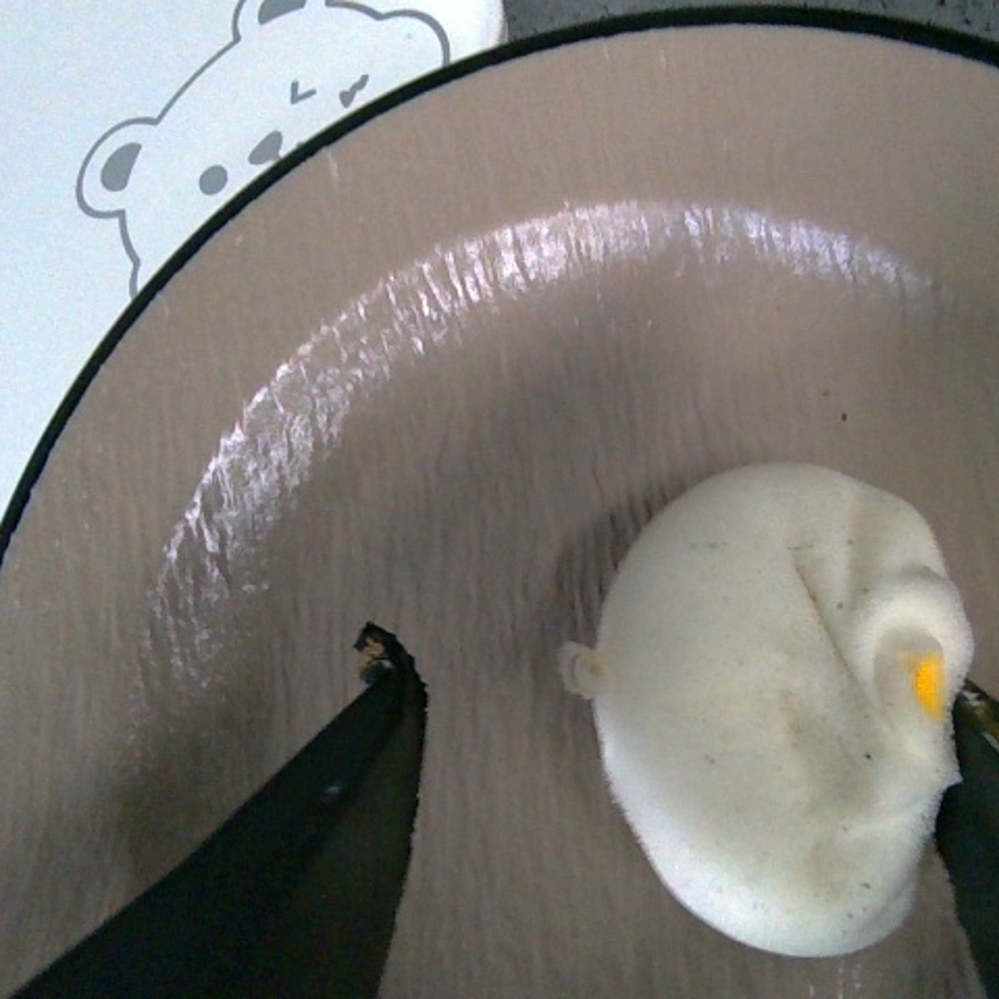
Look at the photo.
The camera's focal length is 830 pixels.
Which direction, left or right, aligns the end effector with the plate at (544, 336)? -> Left
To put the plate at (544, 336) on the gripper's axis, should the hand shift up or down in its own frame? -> Up
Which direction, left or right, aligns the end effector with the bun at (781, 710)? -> Right
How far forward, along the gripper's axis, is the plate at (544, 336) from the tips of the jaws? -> 0.07 m
